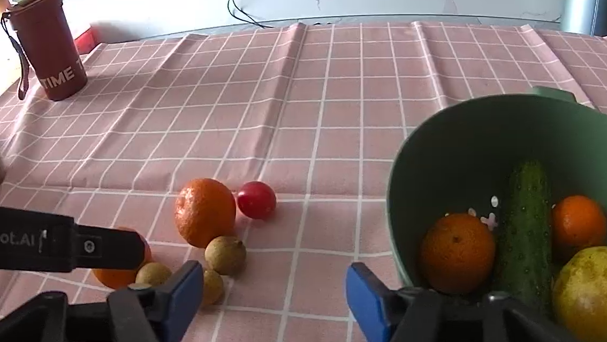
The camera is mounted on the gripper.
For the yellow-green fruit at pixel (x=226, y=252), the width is 2.5 cm.
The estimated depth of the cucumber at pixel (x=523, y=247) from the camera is 18.3 cm.
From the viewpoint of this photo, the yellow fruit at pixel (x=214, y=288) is 22.8 cm away.
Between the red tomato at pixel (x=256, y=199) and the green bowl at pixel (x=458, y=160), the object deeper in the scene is the red tomato.
